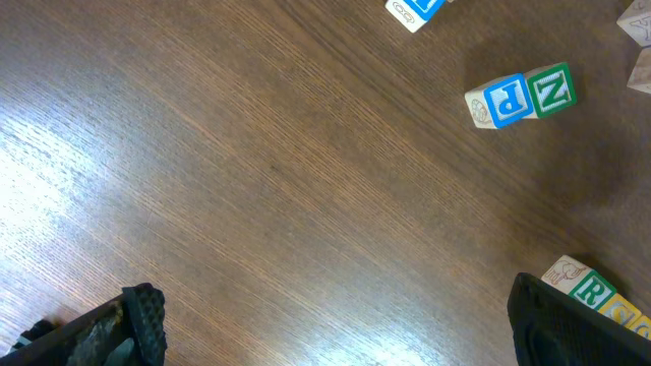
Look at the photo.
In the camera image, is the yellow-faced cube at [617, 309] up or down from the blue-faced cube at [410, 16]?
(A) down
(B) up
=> (A) down
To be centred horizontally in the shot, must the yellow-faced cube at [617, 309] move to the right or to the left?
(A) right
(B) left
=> (B) left
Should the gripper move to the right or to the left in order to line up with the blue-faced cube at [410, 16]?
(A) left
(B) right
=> (B) right
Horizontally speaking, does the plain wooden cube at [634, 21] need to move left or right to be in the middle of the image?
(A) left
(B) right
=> (A) left
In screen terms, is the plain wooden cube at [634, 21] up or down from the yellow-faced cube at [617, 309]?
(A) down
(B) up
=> (B) up
